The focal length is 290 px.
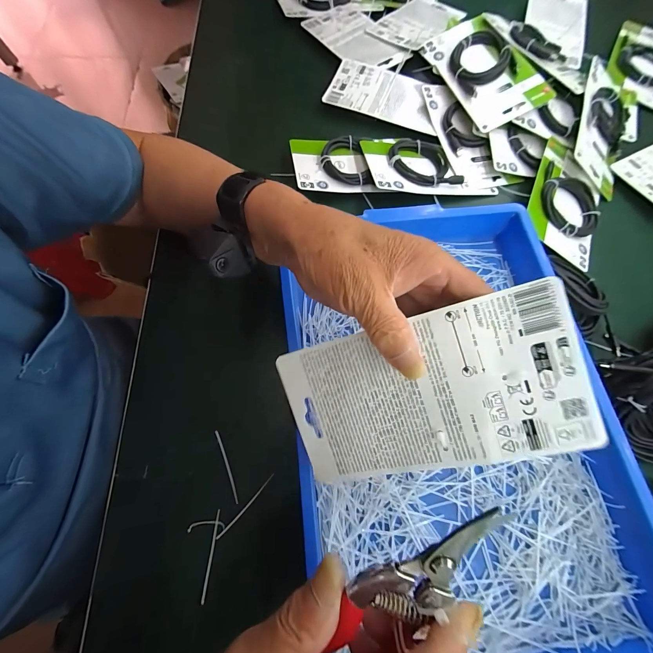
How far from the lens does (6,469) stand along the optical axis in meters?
0.181

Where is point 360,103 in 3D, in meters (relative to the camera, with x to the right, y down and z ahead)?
(0.050, -0.331, 0.437)

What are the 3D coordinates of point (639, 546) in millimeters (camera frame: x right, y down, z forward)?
(258, 181, 242)

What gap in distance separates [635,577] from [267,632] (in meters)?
0.314

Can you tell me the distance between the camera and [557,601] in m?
0.242

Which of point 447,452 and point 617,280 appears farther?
point 617,280

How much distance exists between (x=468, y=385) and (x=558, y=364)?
0.157 feet

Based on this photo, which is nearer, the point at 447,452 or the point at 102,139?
the point at 447,452

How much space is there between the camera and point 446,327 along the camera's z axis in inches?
7.01

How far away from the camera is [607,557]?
25.5 centimetres

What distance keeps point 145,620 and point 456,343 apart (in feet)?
1.127

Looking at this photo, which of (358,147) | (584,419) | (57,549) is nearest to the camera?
(584,419)

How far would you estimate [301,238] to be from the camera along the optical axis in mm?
184

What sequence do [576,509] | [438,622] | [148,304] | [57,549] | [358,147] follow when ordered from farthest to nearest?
[358,147]
[148,304]
[576,509]
[57,549]
[438,622]

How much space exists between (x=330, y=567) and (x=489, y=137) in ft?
1.658

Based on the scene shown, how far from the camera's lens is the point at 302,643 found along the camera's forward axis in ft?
0.425

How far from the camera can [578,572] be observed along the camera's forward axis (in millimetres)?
252

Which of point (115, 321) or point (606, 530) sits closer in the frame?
point (606, 530)

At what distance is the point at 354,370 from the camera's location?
0.199 meters

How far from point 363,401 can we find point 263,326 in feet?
0.746

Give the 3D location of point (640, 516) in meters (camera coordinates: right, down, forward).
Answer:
(0.256, 0.155, 0.240)

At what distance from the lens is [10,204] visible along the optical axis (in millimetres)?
200

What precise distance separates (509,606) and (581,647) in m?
0.056
